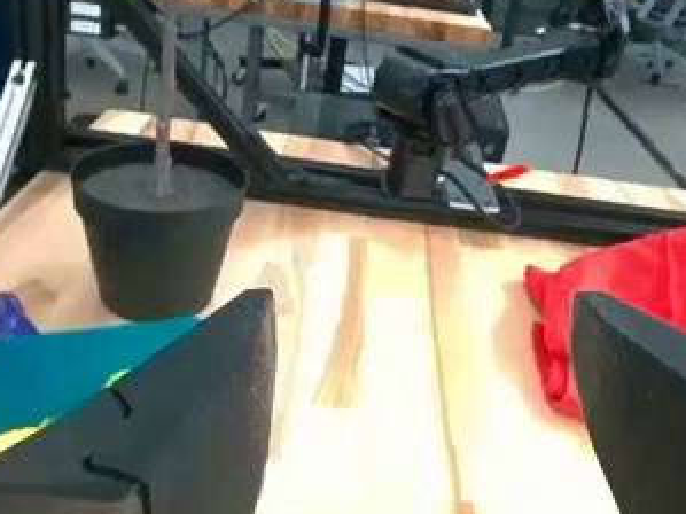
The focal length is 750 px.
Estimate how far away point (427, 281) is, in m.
0.632
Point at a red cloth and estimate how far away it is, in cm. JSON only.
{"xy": [684, 274], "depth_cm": 61.9}
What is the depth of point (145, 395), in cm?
7.3
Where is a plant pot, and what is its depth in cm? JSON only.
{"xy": [154, 235], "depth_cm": 47.8}
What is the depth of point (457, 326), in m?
0.577
